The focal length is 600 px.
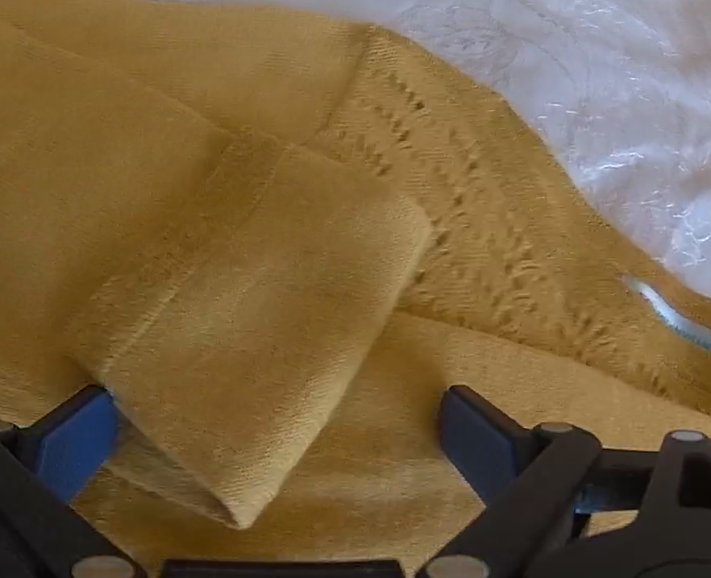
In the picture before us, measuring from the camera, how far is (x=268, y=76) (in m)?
0.187

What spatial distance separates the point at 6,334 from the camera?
141mm

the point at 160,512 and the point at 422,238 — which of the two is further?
the point at 422,238

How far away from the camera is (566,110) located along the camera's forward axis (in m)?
0.221

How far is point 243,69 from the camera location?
0.186 m

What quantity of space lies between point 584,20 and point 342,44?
0.135m

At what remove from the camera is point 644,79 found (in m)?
0.248

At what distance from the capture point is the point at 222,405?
13.5cm

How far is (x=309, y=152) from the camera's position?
0.168m

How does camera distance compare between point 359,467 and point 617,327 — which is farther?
point 617,327

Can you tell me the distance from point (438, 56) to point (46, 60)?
13.7 centimetres

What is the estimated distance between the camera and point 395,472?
0.495 ft

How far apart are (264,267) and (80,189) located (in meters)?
0.060

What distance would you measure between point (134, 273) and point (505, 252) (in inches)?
4.30

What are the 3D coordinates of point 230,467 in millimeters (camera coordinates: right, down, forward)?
(-28, 41, 130)

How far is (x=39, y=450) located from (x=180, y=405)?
4.6 cm

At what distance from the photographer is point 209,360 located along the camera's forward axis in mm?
140

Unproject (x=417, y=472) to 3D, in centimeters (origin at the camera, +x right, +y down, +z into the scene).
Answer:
(1.7, 4.8, 15.2)

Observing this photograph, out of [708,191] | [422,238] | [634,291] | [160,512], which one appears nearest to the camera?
[160,512]

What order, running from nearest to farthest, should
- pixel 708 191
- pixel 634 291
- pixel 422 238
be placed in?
1. pixel 422 238
2. pixel 634 291
3. pixel 708 191

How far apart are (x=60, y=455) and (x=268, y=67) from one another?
0.141 m

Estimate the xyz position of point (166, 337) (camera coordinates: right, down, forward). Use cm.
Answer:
(-4.5, 1.2, 14.0)

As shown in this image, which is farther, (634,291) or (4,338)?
(634,291)
